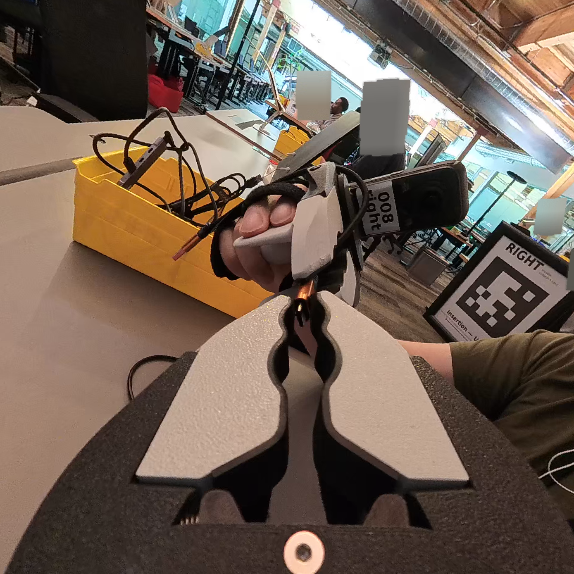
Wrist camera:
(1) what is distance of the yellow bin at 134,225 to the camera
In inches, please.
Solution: 16.9 inches
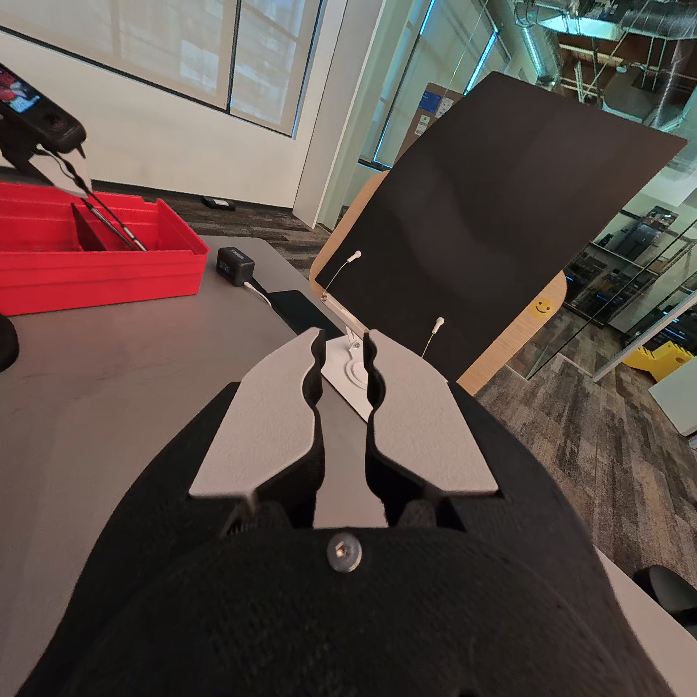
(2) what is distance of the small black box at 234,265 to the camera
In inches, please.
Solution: 24.7 inches
